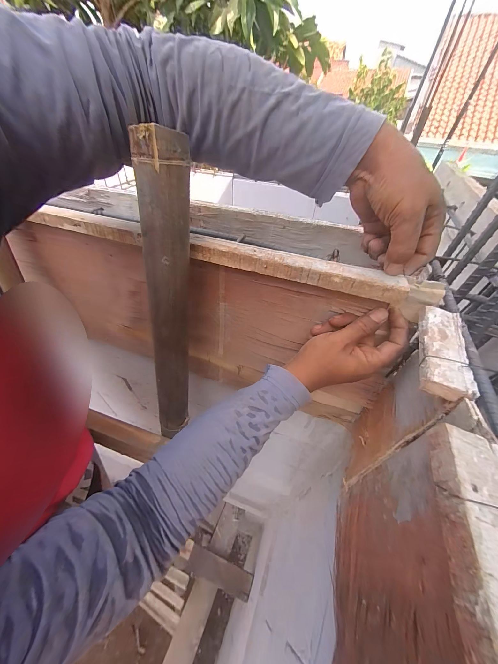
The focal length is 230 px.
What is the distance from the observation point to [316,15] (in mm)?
1637

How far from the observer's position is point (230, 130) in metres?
0.237

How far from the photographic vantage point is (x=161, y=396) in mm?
401

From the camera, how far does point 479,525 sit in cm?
12.1

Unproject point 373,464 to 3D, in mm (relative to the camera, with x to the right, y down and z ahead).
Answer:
(163, 173, 303)

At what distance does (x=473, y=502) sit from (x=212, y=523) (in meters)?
2.142

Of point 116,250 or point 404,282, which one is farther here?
point 116,250

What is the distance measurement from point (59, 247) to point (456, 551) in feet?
1.926

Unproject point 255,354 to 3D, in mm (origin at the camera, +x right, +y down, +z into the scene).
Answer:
(11, 39, 406)

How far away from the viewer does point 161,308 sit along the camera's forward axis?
0.290 metres

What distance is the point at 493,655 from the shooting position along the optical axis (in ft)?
0.307

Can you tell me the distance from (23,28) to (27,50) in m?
0.016

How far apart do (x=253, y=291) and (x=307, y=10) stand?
2584 millimetres

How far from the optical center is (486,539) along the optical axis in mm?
118

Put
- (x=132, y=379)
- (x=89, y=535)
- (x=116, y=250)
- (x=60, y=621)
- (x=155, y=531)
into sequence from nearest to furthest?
(x=60, y=621)
(x=89, y=535)
(x=155, y=531)
(x=116, y=250)
(x=132, y=379)

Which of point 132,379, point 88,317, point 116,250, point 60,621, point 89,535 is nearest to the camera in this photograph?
point 60,621

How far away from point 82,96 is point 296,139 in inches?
7.32

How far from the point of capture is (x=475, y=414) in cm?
17.0

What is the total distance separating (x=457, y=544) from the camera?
12.3 centimetres

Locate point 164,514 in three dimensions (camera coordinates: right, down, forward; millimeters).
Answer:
(-88, 191, 243)

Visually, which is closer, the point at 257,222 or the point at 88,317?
the point at 257,222

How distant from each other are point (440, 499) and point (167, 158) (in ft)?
1.068

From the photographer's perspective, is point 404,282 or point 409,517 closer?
point 409,517
